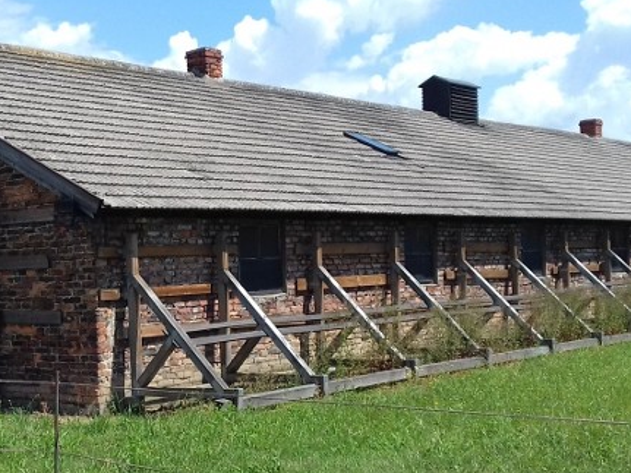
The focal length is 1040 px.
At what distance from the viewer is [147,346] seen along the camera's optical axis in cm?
1282

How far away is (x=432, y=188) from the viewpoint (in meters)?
18.8

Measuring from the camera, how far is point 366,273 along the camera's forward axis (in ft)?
54.1

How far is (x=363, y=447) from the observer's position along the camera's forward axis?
901 cm

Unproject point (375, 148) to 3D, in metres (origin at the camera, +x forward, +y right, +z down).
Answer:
(20.45, 1.16, -1.71)

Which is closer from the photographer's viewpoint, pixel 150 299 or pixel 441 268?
pixel 150 299

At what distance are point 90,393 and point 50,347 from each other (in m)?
0.86

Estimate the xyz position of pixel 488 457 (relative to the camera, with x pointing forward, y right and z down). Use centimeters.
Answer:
(847, 137, 177)

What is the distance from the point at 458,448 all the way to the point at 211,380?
3.62 metres

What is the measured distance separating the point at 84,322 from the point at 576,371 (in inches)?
252

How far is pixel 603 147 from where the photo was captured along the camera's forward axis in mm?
34350

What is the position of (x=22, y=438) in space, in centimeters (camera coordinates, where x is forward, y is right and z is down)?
(943, -271, 187)

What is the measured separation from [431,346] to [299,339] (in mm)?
1975

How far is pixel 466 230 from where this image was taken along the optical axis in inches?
744

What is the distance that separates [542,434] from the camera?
30.7 ft

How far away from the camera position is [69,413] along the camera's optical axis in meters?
12.2

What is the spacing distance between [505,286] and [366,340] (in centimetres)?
493

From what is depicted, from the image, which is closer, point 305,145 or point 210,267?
point 210,267

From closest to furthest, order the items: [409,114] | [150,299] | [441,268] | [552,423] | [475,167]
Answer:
[552,423], [150,299], [441,268], [475,167], [409,114]

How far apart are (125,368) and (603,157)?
2269cm

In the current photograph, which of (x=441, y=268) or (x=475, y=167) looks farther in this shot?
(x=475, y=167)

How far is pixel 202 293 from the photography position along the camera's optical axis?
13582mm

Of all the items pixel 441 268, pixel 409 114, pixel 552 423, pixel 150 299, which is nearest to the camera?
pixel 552 423
